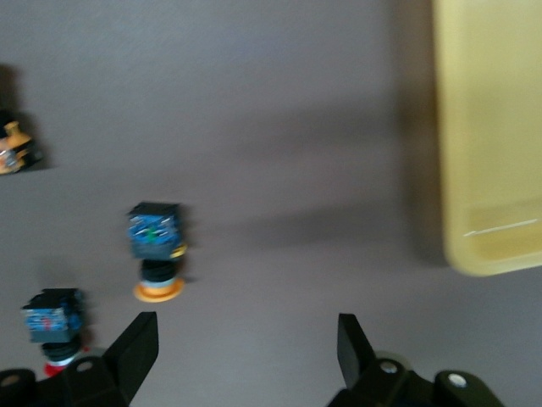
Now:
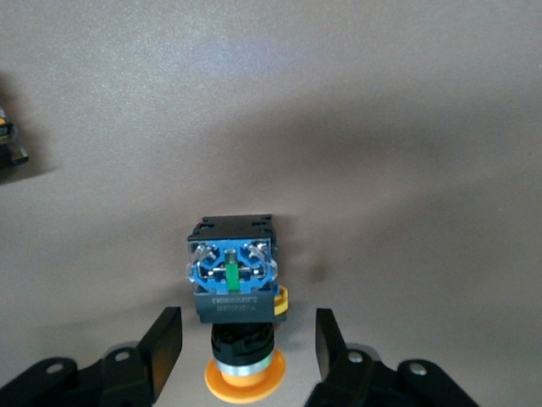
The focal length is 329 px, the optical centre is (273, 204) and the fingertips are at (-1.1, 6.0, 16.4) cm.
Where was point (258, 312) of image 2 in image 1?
[163, 255]
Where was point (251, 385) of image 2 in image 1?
[162, 294]
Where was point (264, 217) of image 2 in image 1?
[176, 203]
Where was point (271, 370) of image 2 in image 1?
[174, 287]
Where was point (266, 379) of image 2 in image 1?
[171, 292]
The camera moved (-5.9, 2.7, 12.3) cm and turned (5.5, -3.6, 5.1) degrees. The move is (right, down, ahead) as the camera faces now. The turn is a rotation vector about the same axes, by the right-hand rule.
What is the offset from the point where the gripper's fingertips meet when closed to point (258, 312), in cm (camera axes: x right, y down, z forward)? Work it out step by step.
In image 1: (163, 255)
Lens distortion: small
Corrected for the turn = (163, 255) rotated by (-5.5, 3.6, -5.1) degrees = (190, 295)
Parallax in x = 190 - 258 = -68 px
Pixels from centre = 190 - 273 = -83 px
Depth = (focal length * move right - pixels from centre * move ahead) / parallax = (329 * (-5.9) - (-83) * 12.3) / (-68) = (-1941.1 - (-1020.9)) / (-68) = -920.2 / (-68) = 13.5 cm
Right of the camera = (x - centre x) * depth / focal length = (258 - 273) * 13.5 / 329 = -0.6 cm
Down from the camera = (y - centre y) * depth / focal length = (312 - 204) * 13.5 / 329 = 4.4 cm
From the fingertips = (right, down, depth) - fingertips = (-0.6, 4.4, 13.5) - (-1.1, 6.0, 16.4) = (0.5, -1.6, -2.9) cm
Between the fingers? no
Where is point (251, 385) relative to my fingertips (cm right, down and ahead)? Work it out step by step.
In image 1: (162, 294)
Lens distortion: small
Corrected for the turn = (162, 294) rotated by (-5.5, 3.6, -5.1) degrees = (191, 336)
Parallax in x = 191 - 251 = -60 px
Pixels from centre = 191 - 273 = -82 px
Depth = (focal length * move right - pixels from centre * move ahead) / parallax = (329 * (-5.9) - (-82) * 12.3) / (-60) = (-1941.1 - (-1008.6)) / (-60) = -932.5 / (-60) = 15.5 cm
Right of the camera = (x - centre x) * depth / focal length = (251 - 273) * 15.5 / 329 = -1.0 cm
Down from the camera = (y - centre y) * depth / focal length = (385 - 204) * 15.5 / 329 = 8.5 cm
From the fingertips = (right, down, depth) - fingertips = (-1.0, 8.5, 15.5) - (-1.1, 6.0, 16.4) = (0.1, 2.5, -0.9) cm
Between the fingers? no
